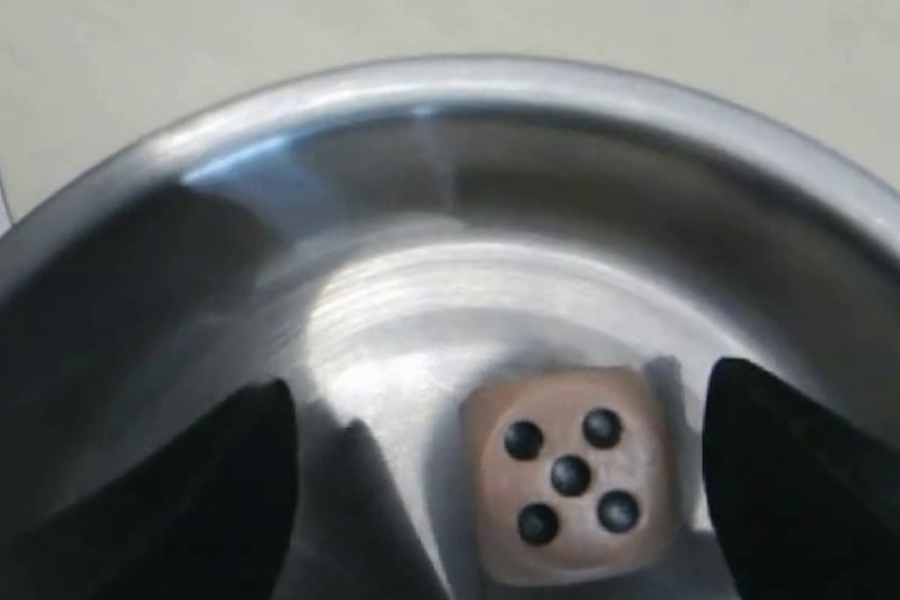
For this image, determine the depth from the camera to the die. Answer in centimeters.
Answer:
11.2
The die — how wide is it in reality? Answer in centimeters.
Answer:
2.9
